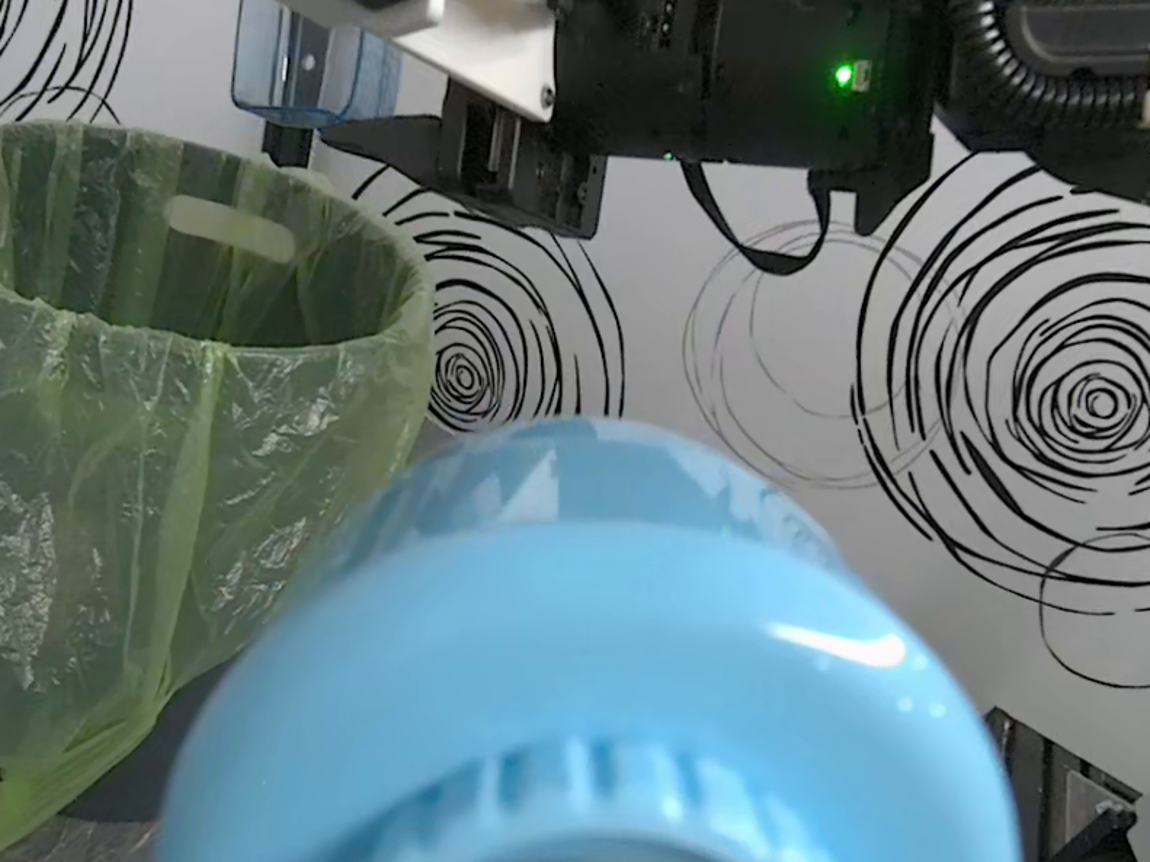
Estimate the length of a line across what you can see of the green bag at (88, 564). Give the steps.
True span ≈ 28.6 cm
Edges: (39, 822), (171, 138)
Apparent span = √((171 - 39)² + (822 - 138)²) = 697 px
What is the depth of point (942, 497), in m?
0.725
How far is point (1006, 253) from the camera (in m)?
0.649
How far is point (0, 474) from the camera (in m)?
0.307
